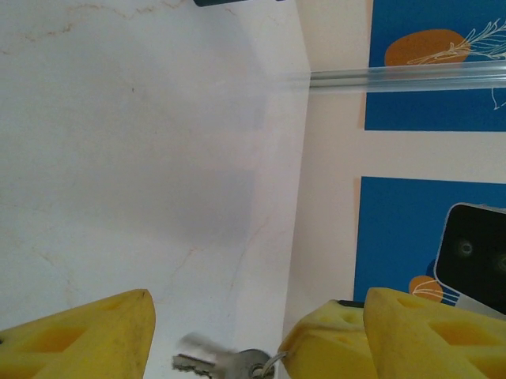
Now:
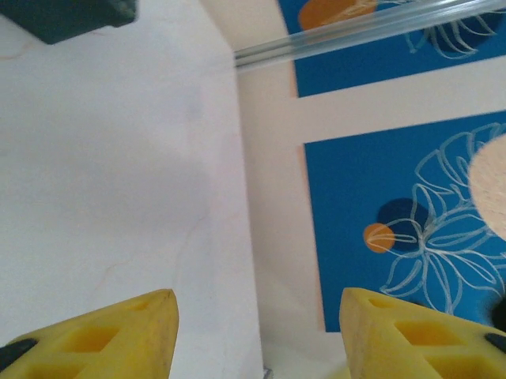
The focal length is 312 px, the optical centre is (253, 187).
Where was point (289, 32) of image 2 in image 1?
[370, 65]
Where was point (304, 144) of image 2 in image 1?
[362, 177]
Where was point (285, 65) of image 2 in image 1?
[358, 95]
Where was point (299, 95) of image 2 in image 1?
[365, 127]
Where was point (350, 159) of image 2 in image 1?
[408, 203]
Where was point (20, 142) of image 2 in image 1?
[157, 92]
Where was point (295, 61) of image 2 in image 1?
[368, 94]
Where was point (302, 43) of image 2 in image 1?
[380, 77]
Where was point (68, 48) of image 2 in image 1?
[208, 16]
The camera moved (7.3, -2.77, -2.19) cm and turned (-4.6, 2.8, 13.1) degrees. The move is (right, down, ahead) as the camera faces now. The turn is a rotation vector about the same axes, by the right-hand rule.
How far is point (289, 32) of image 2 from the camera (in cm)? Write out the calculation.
Same point in image 1: (370, 65)
Lens distortion: small
Without the rotation = (370, 65) rotated by (4.6, -2.8, -13.1) degrees = (323, 15)
Parallax in x = 323 - 289 = 34 px
Pixels from centre = 323 - 253 = 70 px
Depth = (focal length · move right - pixels from centre · move ahead) / parallax = (312 · 7.3 - 70 · (-2.19)) / 34 = (2277.6 - (-153.3)) / 34 = 2430.9 / 34 = 71.5 cm
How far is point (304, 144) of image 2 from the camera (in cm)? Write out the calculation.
Same point in image 1: (362, 177)
Lens distortion: small
Without the rotation = (362, 177) rotated by (4.6, -2.8, -13.1) degrees = (338, 130)
Parallax in x = 338 - 304 = 34 px
Pixels from centre = 338 - 253 = 85 px
Depth = (focal length · move right - pixels from centre · move ahead) / parallax = (312 · 7.3 - 85 · (-2.19)) / 34 = (2277.6 - (-186.15)) / 34 = 2463.75 / 34 = 72.5 cm
